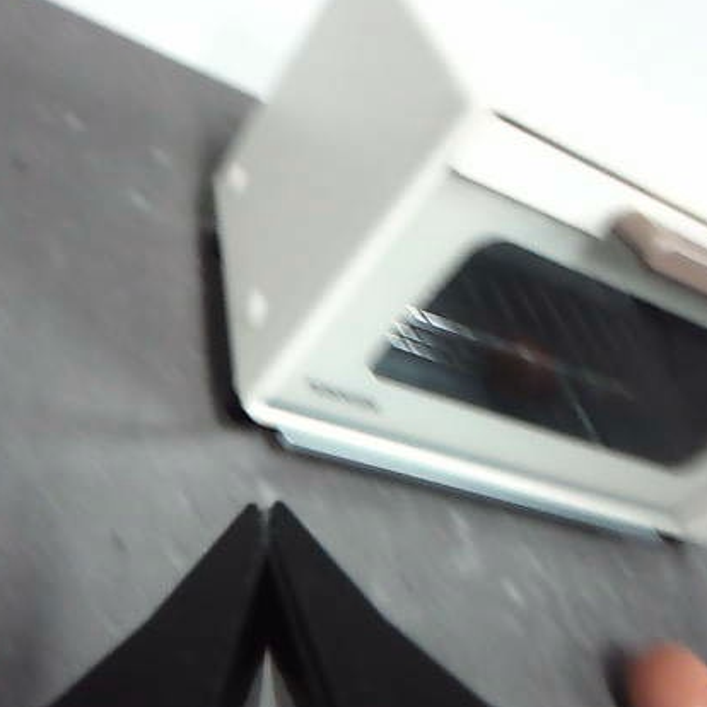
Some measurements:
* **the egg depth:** 37.5 cm
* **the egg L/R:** Right
